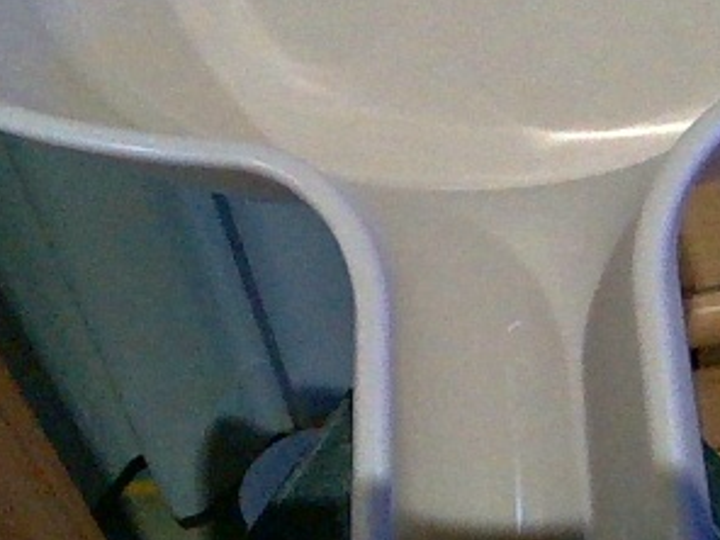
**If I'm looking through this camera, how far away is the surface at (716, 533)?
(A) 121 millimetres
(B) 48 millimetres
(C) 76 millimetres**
(C) 76 millimetres

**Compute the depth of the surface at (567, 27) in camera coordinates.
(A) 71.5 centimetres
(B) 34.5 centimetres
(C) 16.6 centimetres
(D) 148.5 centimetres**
(C) 16.6 centimetres

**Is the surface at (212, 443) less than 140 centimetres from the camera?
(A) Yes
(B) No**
(A) Yes

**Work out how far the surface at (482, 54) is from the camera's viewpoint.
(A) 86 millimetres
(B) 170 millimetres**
(B) 170 millimetres

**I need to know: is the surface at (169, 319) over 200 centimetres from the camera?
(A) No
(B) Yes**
(A) No

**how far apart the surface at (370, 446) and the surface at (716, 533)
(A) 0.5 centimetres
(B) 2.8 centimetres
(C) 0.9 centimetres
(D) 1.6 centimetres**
(B) 2.8 centimetres

